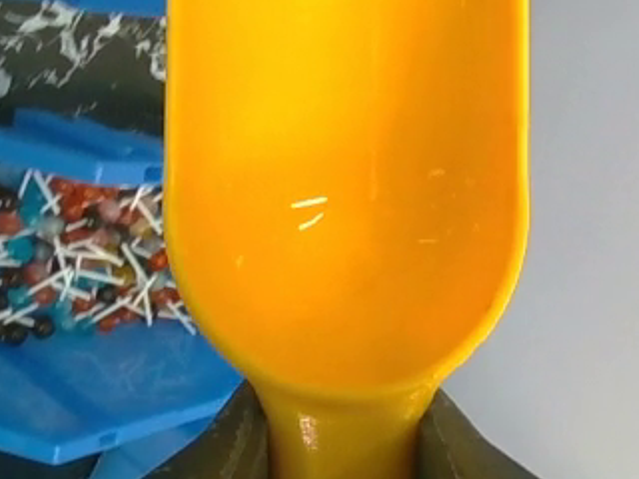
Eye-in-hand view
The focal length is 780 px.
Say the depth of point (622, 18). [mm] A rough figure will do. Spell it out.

Five hundred three millimetres.

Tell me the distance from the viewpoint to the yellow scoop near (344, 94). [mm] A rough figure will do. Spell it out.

One hundred sixteen millimetres.

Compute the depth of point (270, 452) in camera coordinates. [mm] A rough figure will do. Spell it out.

One hundred twelve millimetres.

